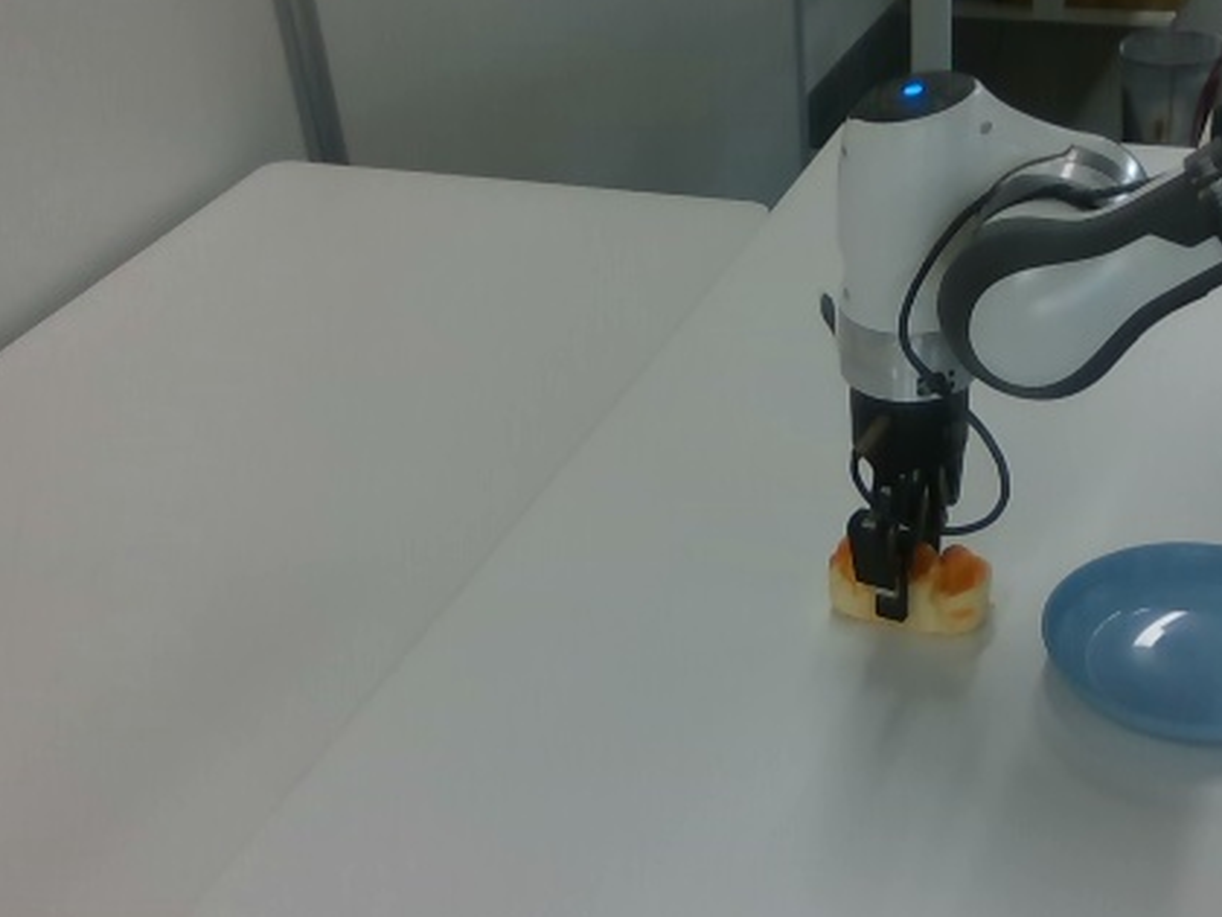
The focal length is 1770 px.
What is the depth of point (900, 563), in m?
1.142
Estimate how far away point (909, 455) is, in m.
1.093
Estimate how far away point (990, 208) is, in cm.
95.9
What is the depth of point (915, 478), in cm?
112.6
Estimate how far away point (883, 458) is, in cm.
109.9
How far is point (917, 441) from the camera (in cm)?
108.5
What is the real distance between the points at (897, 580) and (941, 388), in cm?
15.0
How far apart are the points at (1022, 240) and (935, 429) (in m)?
0.196
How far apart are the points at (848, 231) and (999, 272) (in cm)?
13.6
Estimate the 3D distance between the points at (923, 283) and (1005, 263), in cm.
11.4
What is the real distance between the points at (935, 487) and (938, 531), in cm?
5.0
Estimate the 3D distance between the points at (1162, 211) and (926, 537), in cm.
37.3
